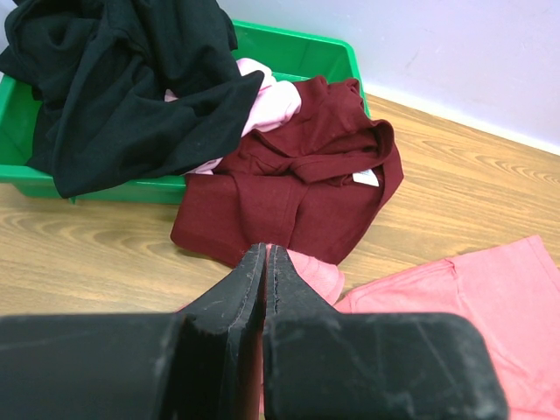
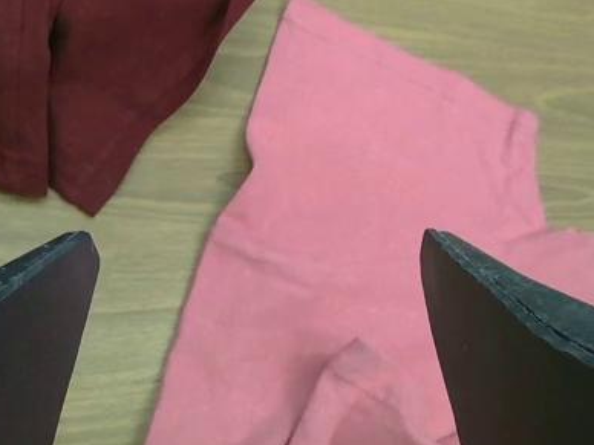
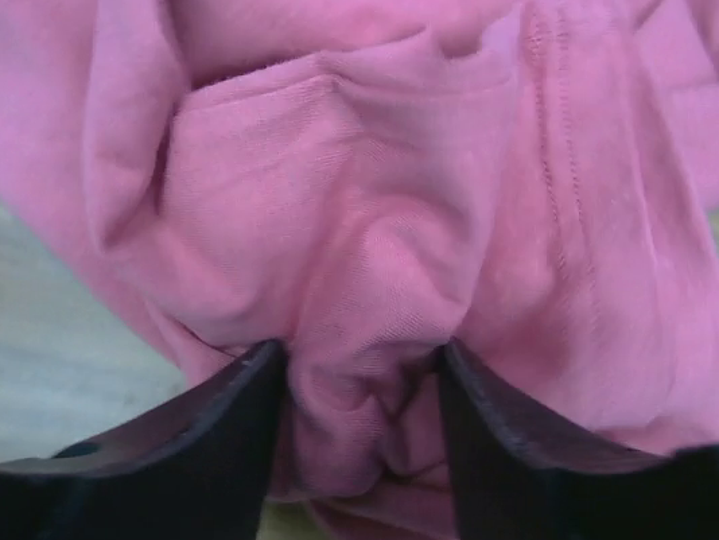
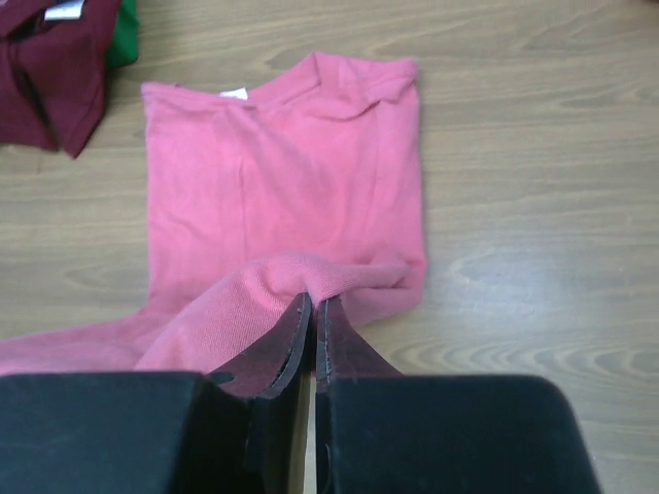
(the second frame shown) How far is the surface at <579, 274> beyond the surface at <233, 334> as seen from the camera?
The additional distance from the camera to the surface at <579, 274>, beyond the surface at <233, 334>, is 0.095 meters.
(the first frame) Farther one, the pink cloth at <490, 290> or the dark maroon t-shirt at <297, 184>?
Between the dark maroon t-shirt at <297, 184> and the pink cloth at <490, 290>, the one that lies farther from the camera is the pink cloth.
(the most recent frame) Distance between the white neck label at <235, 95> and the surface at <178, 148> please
The distance of the white neck label at <235, 95> from the surface at <178, 148> is about 0.078 meters.
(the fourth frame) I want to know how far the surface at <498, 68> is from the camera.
Looking through the camera, the surface at <498, 68> is about 0.358 meters away.
